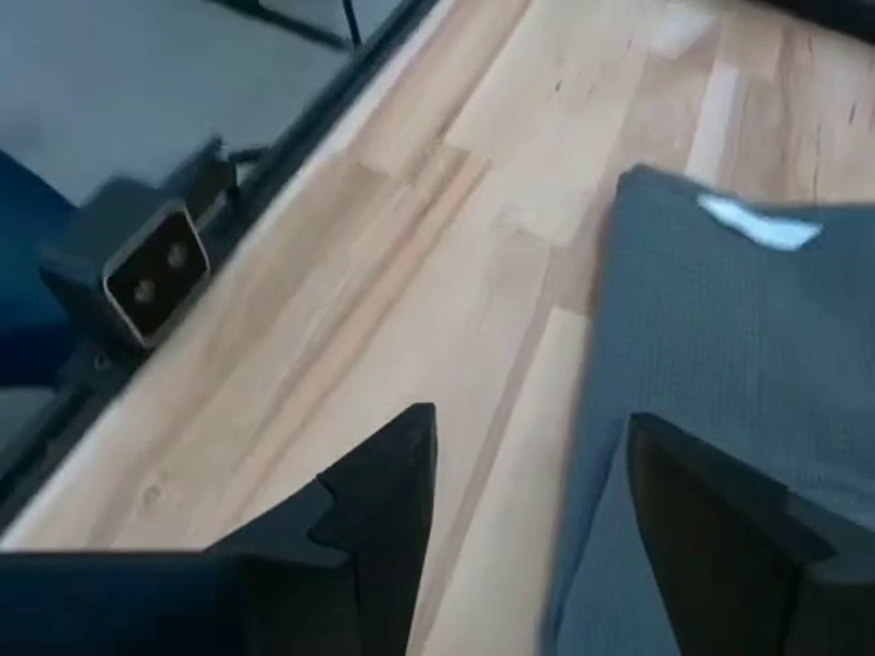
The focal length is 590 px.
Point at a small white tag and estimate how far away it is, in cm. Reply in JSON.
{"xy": [755, 219], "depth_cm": 29.4}
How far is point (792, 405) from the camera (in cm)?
25.4
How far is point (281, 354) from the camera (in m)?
0.242
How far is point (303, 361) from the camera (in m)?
0.242
